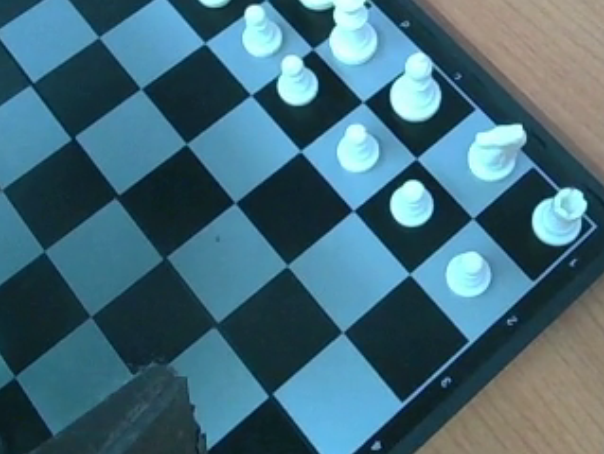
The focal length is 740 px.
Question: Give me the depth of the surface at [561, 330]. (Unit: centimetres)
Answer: Roughly 27.4 cm

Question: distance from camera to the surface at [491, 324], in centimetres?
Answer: Roughly 26.2 cm

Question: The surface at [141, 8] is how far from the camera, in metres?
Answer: Roughly 0.313 m

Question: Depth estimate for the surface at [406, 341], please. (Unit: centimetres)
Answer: Roughly 26.5 cm

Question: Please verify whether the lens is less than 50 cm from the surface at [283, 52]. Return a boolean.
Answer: True

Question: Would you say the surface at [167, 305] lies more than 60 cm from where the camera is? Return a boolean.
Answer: False

